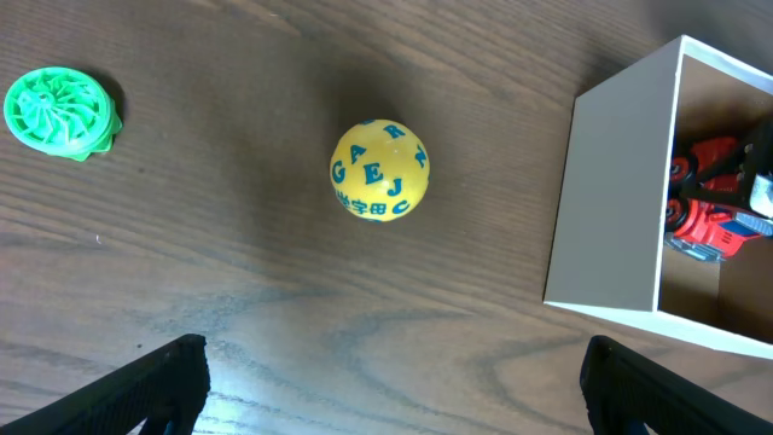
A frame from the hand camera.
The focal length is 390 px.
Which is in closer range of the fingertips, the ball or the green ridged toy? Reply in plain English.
From the fingertips, the nearer of the ball and the green ridged toy is the ball.

